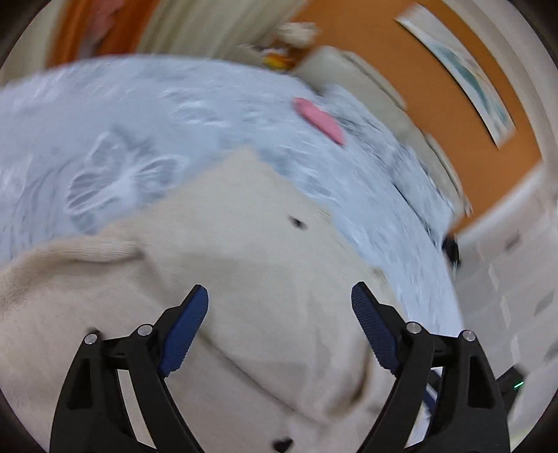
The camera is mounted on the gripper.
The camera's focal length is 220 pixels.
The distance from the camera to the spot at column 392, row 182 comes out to 110 cm.
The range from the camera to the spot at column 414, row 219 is 102 cm.
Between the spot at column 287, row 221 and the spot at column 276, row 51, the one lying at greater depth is the spot at column 276, row 51.
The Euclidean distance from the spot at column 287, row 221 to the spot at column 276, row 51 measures 187 cm.
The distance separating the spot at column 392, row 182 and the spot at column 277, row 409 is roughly 124 cm.
